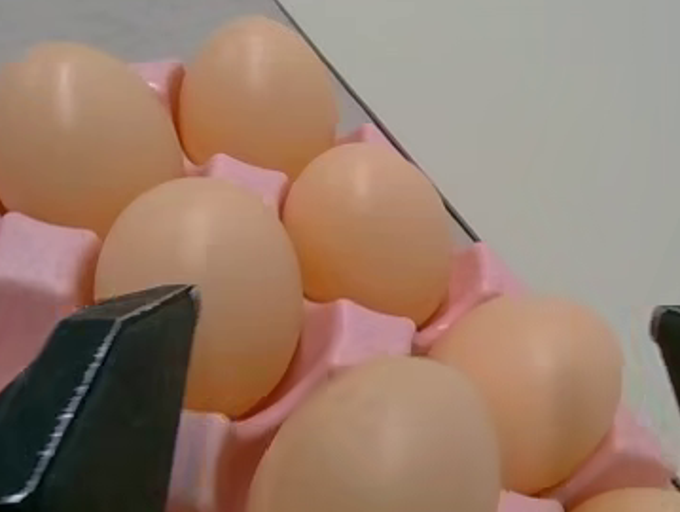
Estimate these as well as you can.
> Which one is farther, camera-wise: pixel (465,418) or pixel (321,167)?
pixel (321,167)
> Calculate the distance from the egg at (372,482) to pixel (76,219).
7.8 centimetres
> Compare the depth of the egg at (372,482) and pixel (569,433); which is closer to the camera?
the egg at (372,482)
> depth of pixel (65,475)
6.1 centimetres
